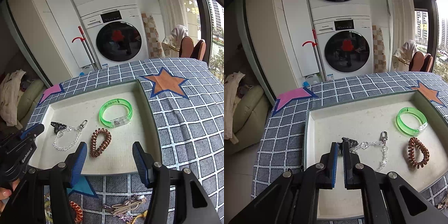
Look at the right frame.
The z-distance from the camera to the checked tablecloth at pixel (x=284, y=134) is 23.9 centimetres.
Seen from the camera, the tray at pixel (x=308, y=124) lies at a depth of 21.1 centimetres.
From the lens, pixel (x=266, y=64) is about 69.8 centimetres away.
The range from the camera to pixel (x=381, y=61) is 116.6 centimetres.
